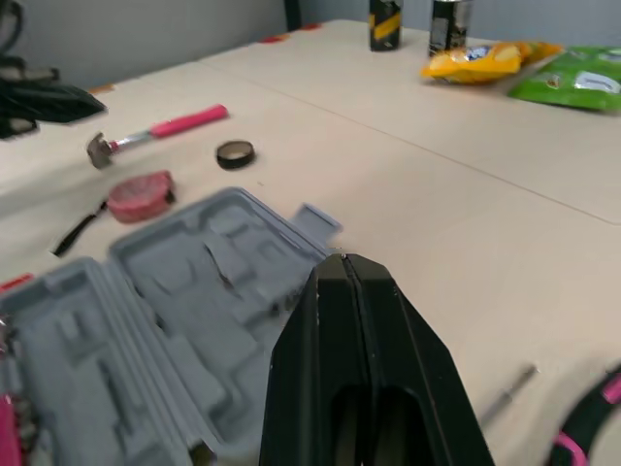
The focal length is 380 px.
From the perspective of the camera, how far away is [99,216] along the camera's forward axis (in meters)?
0.356

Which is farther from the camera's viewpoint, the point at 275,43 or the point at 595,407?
the point at 275,43

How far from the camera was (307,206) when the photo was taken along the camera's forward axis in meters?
0.278

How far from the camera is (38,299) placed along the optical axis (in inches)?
10.30

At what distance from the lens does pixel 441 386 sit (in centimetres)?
5.9

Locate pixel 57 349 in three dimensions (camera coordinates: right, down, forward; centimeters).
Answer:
(-14.8, 6.8, 22.3)

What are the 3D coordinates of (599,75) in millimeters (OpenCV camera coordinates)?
(320, -174, 398)

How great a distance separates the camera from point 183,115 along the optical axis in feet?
1.655

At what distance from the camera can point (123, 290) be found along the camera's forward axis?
9.83 inches

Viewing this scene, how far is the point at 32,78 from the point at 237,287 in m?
0.261

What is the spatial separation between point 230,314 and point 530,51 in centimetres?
48.6

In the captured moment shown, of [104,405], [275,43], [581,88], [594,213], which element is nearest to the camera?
[104,405]

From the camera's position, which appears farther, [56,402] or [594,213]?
[594,213]

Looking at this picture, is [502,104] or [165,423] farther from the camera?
[502,104]

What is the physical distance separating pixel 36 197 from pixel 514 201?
44.9 centimetres

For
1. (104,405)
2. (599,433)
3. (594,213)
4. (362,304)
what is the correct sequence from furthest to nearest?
1. (594,213)
2. (104,405)
3. (599,433)
4. (362,304)

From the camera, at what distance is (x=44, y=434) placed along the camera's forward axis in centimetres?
18.5

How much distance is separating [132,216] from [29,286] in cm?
9.8

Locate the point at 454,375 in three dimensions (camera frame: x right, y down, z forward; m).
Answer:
(0.025, 0.023, 0.062)

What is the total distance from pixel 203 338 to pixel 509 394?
15.9 cm

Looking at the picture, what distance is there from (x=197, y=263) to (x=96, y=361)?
0.085 m

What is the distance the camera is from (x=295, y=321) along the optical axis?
70mm

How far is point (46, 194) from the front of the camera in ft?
1.270
